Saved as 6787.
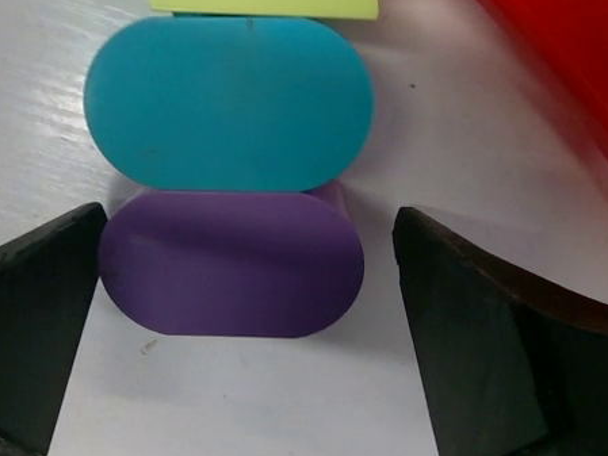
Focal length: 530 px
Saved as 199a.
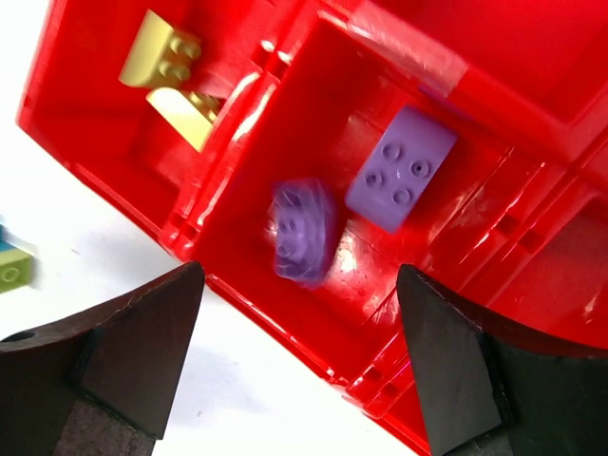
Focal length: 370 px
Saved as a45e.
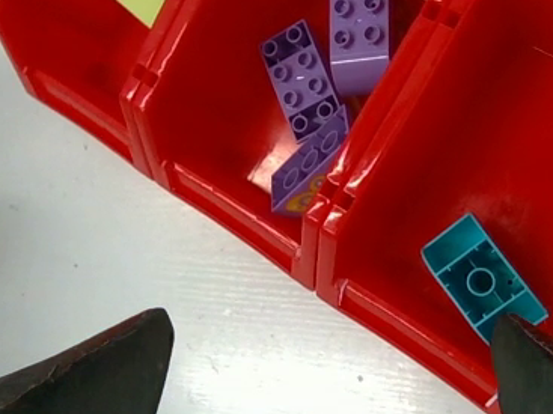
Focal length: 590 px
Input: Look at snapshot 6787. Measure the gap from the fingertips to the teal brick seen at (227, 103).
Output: about 4.5 cm
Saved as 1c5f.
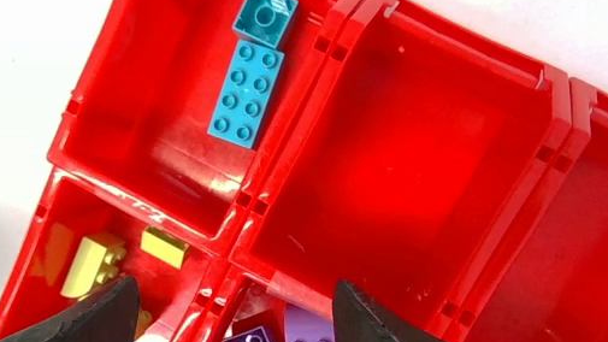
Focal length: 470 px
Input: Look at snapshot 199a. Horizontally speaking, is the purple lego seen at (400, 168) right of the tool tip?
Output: yep
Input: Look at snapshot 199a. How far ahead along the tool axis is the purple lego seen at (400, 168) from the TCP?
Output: about 5.8 cm
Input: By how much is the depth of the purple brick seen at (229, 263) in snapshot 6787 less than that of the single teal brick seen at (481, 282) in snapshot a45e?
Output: 16.5 cm
